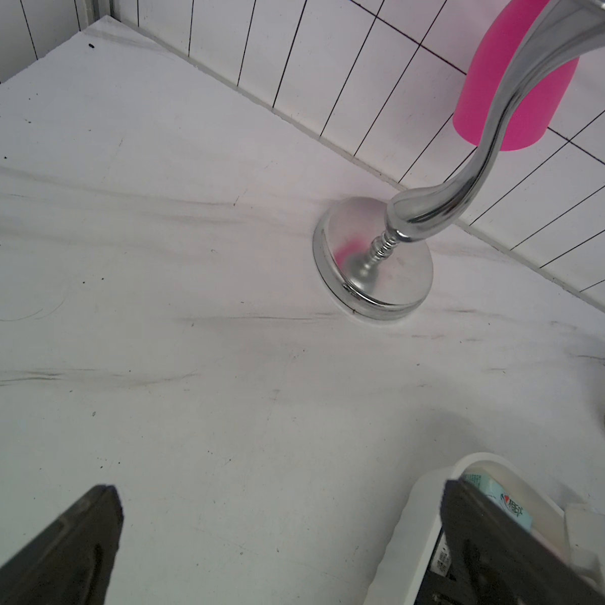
(1) What is the depth value of the chrome stand seen at (373, 261)? Roughly is fine.
Solution: 37 cm
(2) Is it a move to the right to line the TCP up with the chrome stand seen at (373, 261)?
Solution: yep
